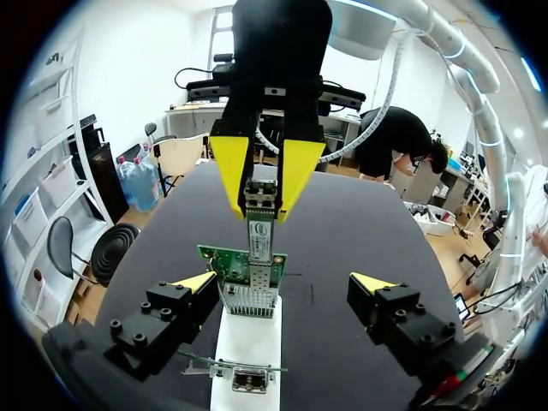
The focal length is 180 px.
the port seen at x=254, y=277 depth value (inches) = 5.0
point x=323, y=324 range from camera (inches) = 8.3
which farther point x=348, y=131 vs point x=239, y=322 = point x=348, y=131
depth at point x=364, y=294 (inches) = 3.4
the module seen at x=261, y=235 range from camera (inches) = 3.8
direct distance point x=266, y=130–the module seen at x=261, y=235 (inches) = 92.8
camera range to point x=427, y=251 (inches) = 13.2
